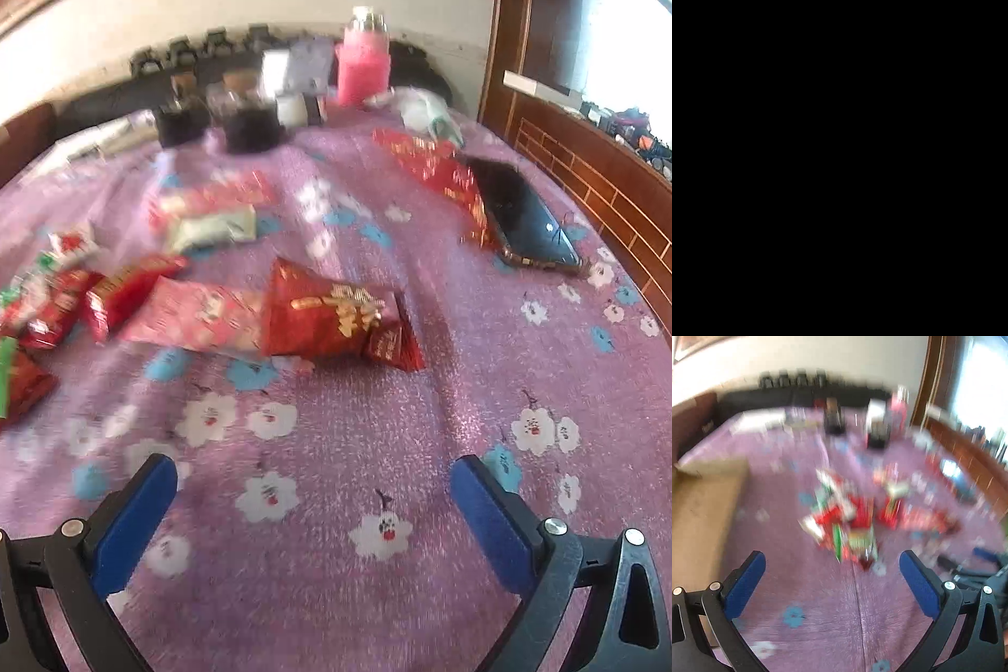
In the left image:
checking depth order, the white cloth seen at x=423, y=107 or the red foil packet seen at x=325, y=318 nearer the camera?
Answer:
red foil packet
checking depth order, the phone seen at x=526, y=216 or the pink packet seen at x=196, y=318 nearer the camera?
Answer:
pink packet
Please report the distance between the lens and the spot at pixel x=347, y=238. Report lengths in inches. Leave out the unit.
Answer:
8.0
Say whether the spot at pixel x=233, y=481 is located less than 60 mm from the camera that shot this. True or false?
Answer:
false
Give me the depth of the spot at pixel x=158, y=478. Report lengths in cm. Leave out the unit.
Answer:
8.8
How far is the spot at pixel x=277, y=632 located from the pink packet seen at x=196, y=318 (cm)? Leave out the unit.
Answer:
13.4
